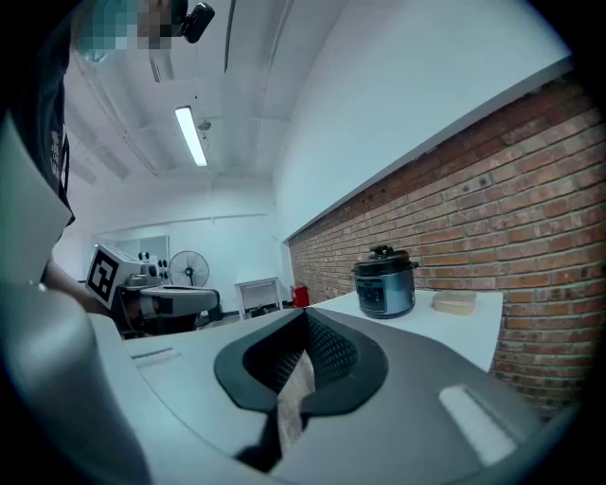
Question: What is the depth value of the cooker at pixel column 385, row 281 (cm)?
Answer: Depth: 46.2 cm.

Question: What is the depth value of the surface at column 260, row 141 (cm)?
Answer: Depth: 231.8 cm.

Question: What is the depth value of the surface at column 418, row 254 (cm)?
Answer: Depth: 64.9 cm.

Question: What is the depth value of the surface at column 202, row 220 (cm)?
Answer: Depth: 275.3 cm.

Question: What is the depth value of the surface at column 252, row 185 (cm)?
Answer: Depth: 327.3 cm.

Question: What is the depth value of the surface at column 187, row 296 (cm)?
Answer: Depth: 12.7 cm.

